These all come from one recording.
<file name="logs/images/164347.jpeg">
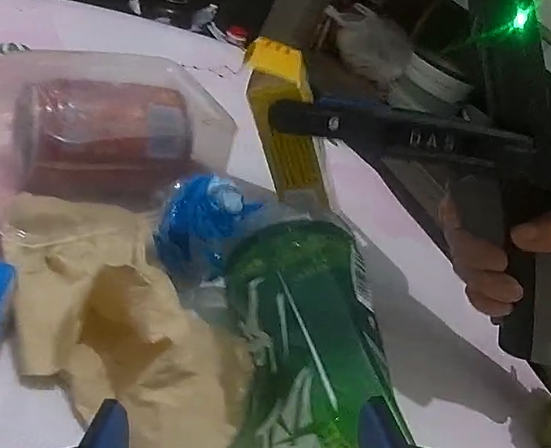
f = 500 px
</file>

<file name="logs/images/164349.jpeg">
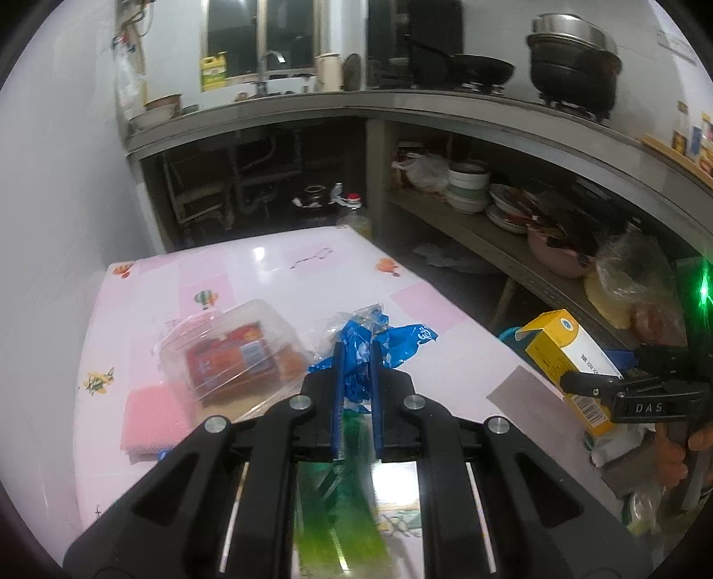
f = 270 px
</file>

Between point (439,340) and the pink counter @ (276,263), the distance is 0.30 meters.
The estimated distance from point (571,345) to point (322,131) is 1.47 meters.
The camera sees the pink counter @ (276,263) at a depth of 0.46 meters.
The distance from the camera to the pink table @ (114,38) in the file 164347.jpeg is 0.47 meters.
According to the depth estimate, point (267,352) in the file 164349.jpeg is 0.24 meters from the camera.
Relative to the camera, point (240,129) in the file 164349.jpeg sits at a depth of 0.94 meters.
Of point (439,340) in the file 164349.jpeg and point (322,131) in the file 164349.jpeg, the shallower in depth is point (439,340) in the file 164349.jpeg.
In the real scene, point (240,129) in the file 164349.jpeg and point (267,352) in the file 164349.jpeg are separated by 1.07 meters, point to point.
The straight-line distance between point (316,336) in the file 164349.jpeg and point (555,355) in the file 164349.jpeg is 0.26 meters.
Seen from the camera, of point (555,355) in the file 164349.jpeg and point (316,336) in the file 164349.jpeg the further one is point (316,336) in the file 164349.jpeg.
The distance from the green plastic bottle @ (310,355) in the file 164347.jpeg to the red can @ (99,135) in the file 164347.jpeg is 0.15 meters.
